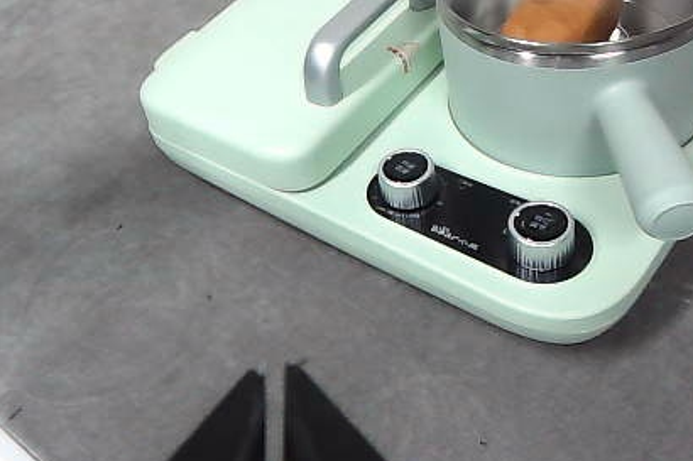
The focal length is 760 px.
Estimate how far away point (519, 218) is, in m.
0.403
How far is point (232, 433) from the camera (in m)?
0.098
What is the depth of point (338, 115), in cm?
47.6
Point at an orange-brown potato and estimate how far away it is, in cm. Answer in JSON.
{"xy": [570, 4], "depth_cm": 41.2}
